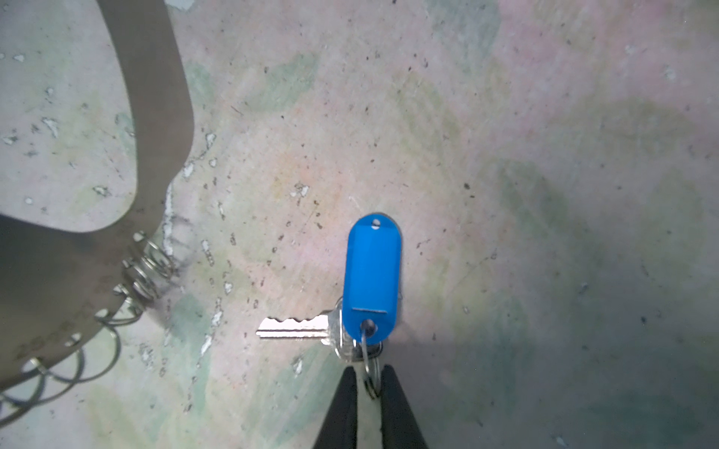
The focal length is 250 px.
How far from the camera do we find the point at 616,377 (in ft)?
0.33

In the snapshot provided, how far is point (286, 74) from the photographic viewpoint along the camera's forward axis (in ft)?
0.36

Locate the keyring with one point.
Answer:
[372,288]

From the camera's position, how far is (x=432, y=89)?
0.350ft

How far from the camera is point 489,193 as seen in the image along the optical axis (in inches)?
4.12

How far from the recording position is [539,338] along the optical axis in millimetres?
102

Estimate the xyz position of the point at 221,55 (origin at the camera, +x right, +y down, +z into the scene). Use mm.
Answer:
(-64, -74, 111)

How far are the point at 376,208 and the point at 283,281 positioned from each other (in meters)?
0.05

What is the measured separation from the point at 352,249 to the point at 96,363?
12.4cm

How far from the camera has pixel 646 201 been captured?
0.333 ft

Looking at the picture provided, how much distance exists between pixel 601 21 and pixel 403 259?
0.400ft

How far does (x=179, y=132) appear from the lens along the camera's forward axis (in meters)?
0.11

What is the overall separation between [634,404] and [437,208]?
0.348 ft

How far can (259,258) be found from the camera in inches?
4.27

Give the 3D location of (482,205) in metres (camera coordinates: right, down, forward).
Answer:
(0.048, -0.011, 0.105)
